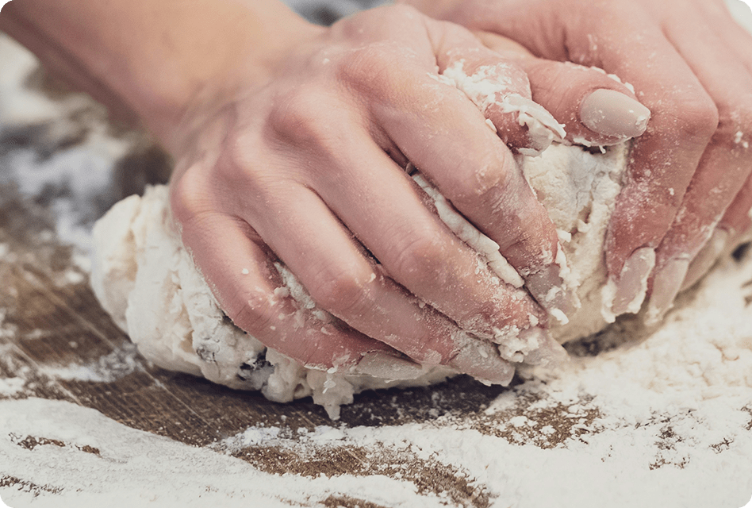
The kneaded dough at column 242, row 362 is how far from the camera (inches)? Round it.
13
